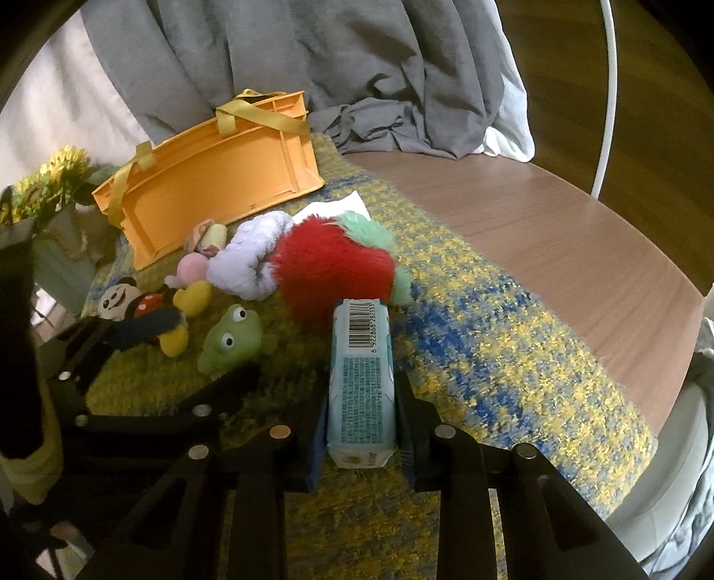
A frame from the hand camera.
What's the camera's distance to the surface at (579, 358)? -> 13.8cm.
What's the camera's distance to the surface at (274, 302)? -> 21.0cm.
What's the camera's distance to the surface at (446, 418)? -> 13.4cm.
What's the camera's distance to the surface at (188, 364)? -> 17.9cm.
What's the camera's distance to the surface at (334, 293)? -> 15.0cm.
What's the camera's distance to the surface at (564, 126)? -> 28.1cm.
